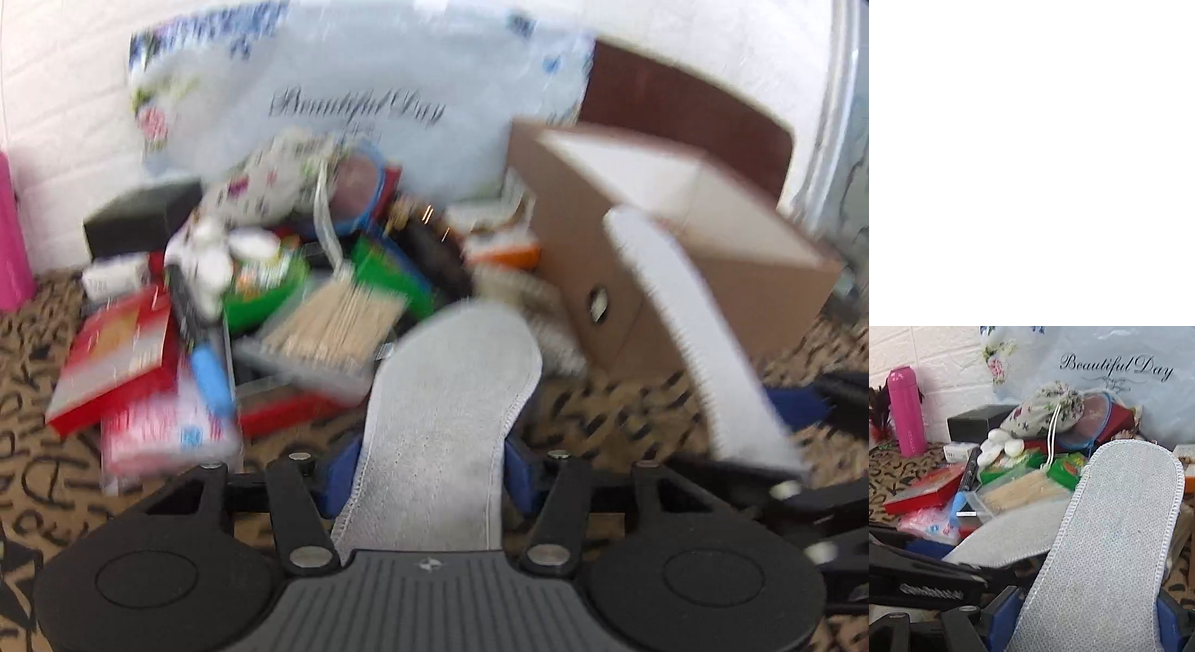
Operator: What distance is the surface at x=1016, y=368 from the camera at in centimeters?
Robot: 52.8 centimeters
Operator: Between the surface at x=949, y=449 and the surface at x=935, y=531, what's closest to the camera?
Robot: the surface at x=935, y=531
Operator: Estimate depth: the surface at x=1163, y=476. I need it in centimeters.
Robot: 14.7 centimeters
